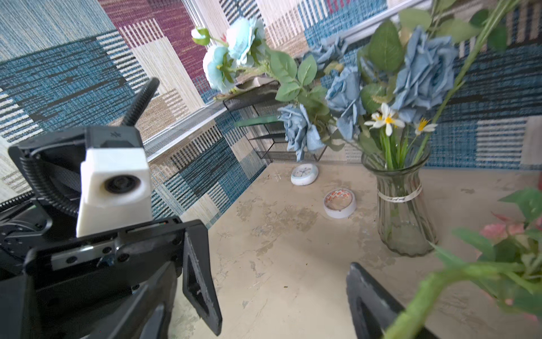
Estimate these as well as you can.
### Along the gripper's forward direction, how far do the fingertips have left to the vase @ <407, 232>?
8.7 inches

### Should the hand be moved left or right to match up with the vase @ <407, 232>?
right

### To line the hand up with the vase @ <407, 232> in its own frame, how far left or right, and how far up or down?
10.7 inches to the right, then 7.2 inches down

